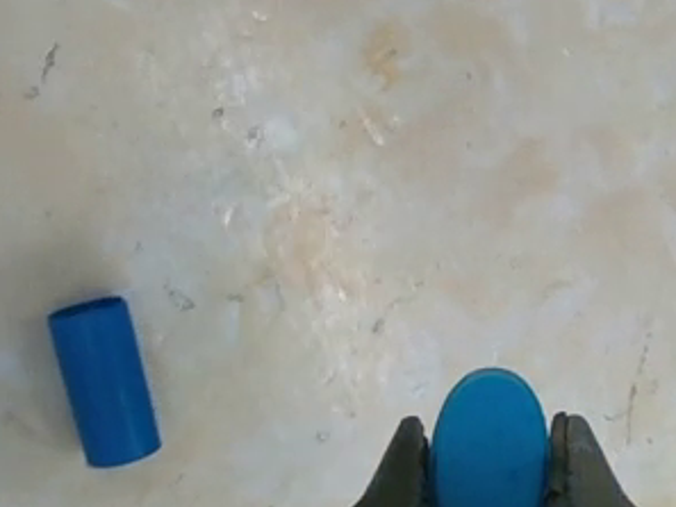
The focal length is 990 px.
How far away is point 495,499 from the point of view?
115 millimetres

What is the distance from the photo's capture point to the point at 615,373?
0.266 metres

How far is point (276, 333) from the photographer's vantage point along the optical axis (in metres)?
0.224

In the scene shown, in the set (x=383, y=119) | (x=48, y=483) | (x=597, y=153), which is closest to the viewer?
(x=48, y=483)

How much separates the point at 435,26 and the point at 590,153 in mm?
56

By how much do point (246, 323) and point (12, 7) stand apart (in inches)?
3.02

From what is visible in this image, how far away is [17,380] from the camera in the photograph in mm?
203

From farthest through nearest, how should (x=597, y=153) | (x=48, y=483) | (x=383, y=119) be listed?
(x=597, y=153)
(x=383, y=119)
(x=48, y=483)

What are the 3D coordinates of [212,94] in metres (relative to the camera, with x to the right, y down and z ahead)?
(-0.025, -0.033, 0.215)

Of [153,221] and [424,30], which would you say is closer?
[153,221]

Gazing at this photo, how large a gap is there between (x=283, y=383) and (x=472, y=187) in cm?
6.6

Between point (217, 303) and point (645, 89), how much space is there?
0.430 ft

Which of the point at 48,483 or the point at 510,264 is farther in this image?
the point at 510,264

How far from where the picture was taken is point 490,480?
11.6cm

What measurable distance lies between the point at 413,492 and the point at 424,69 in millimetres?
146

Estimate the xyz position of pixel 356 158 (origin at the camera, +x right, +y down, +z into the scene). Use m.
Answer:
(0.005, -0.022, 0.229)

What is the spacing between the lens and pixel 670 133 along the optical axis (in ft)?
0.880

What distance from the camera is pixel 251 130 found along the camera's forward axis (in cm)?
21.9

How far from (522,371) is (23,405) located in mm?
119

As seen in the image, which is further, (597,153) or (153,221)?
(597,153)

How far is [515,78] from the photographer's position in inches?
9.68

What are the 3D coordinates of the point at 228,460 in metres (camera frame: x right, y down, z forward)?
(-0.023, 0.046, 0.222)

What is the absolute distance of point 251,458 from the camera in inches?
8.81
